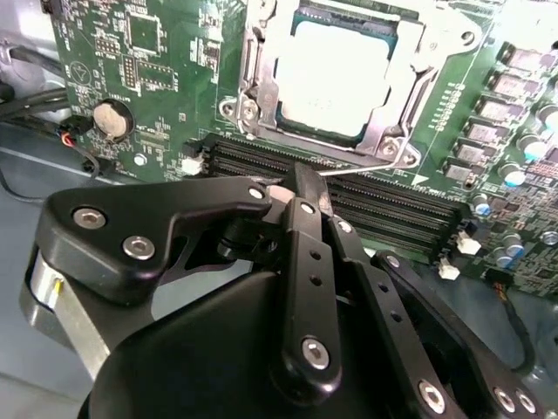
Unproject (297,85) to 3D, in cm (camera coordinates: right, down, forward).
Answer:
(0.9, -5.4, 15.5)

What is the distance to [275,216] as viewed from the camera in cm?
11.9

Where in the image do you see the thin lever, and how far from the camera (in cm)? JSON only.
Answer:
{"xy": [357, 168], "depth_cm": 17.9}

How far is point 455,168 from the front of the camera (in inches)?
6.33

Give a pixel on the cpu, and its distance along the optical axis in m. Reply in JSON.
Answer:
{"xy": [336, 74], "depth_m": 0.148}

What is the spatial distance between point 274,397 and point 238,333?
0.014 metres

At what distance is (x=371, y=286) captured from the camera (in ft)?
0.309

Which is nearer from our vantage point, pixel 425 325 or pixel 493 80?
pixel 425 325

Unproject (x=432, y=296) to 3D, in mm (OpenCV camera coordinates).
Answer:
(50, 29, 112)

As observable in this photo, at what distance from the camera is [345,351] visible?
79mm

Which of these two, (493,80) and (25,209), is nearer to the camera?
(493,80)

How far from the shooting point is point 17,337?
137mm

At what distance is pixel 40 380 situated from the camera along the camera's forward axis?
0.416ft

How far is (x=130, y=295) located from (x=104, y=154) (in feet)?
0.567

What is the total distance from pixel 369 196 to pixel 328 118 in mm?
52

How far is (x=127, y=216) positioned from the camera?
0.080m

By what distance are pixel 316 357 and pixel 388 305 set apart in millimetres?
33

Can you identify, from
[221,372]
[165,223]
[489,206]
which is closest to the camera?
[221,372]

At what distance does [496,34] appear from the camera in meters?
0.132
